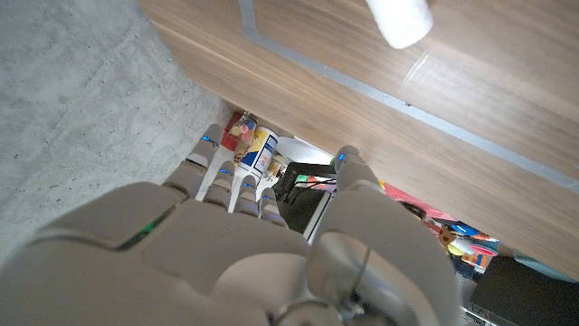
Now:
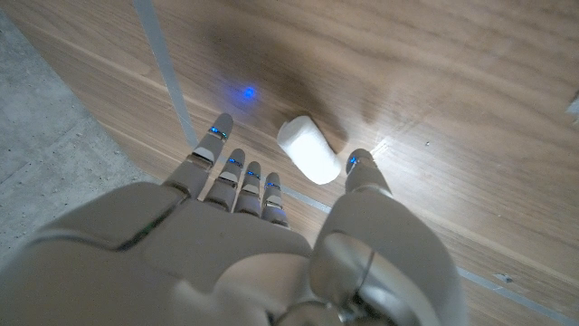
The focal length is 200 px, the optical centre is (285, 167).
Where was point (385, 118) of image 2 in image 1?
out of view
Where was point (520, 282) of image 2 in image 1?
out of view
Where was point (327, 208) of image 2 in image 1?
[388, 100]
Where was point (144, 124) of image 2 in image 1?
[198, 14]
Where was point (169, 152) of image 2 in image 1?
[222, 50]
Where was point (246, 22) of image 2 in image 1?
out of view
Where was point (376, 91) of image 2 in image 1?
out of view
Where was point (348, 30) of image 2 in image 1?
out of view
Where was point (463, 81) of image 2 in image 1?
out of view
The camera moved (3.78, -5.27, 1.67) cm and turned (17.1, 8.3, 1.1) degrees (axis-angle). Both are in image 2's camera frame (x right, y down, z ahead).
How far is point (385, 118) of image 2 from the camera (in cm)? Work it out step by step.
Same point in image 1: out of view, so can't triangulate
Estimated depth ≈ 14.3 cm
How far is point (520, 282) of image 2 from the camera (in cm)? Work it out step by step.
Same point in image 1: out of view, so can't triangulate
Estimated depth ≈ 22.7 cm
